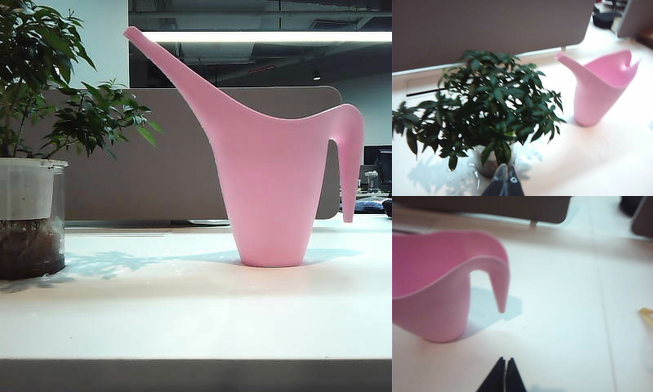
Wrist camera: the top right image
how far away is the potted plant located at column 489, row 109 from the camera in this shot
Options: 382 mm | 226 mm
226 mm

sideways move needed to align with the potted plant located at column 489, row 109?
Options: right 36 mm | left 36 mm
left 36 mm

